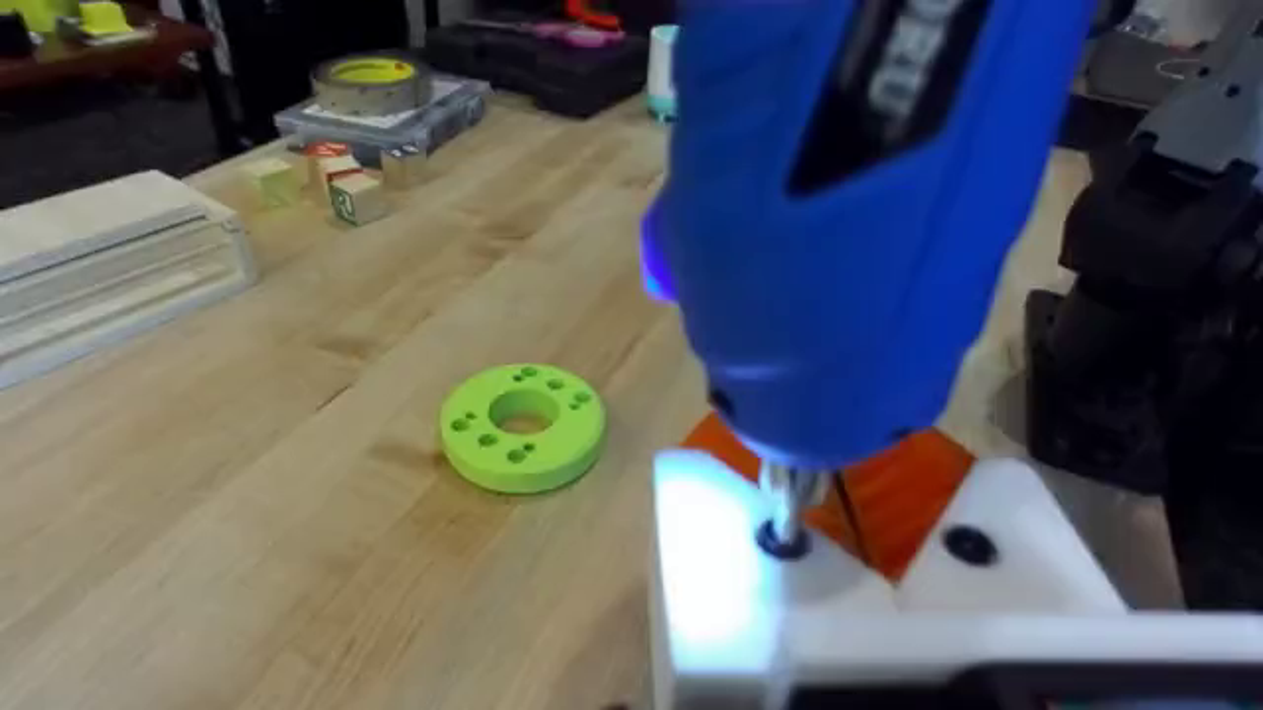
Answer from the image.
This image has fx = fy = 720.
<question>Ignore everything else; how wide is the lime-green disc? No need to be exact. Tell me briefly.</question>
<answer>9 centimeters</answer>
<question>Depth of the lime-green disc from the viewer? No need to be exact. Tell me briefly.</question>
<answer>It's roughly 41 centimeters from the lens.</answer>
